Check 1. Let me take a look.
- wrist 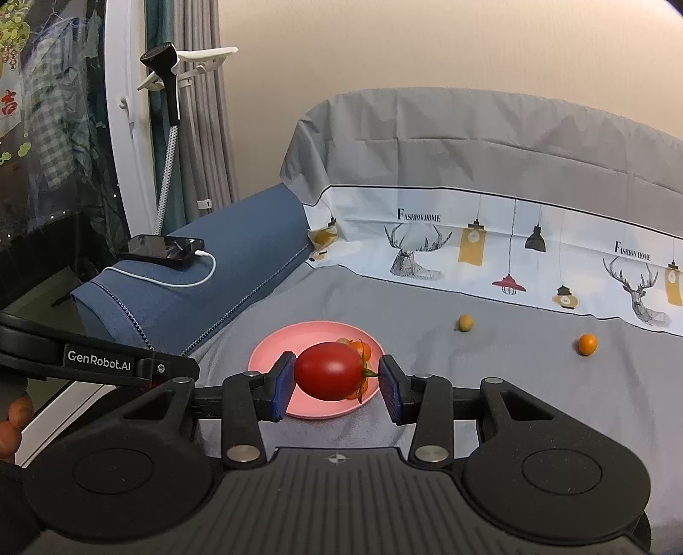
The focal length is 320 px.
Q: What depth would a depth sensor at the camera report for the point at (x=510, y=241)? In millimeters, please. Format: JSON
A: {"estimate_mm": 696}
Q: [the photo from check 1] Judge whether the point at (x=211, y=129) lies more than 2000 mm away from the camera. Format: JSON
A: {"estimate": false}
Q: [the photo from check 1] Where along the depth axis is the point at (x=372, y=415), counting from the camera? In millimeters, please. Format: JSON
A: {"estimate_mm": 383}
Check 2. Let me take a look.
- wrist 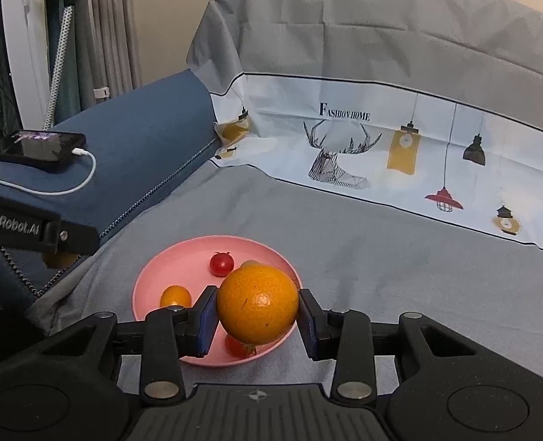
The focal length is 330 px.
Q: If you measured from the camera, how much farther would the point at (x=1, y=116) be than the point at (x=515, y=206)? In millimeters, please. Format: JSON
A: {"estimate_mm": 816}
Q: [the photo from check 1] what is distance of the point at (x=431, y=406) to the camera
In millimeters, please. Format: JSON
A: {"estimate_mm": 78}
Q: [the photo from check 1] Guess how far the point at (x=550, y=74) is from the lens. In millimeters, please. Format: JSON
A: {"estimate_mm": 602}
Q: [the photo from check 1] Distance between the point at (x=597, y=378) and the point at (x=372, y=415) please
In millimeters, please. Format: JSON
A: {"estimate_mm": 372}
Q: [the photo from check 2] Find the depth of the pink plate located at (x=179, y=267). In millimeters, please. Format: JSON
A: {"estimate_mm": 409}
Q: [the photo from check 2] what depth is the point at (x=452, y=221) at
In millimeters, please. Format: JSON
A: {"estimate_mm": 518}
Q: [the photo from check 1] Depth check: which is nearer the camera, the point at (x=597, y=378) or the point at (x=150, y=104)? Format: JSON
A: {"estimate": "point at (x=597, y=378)"}
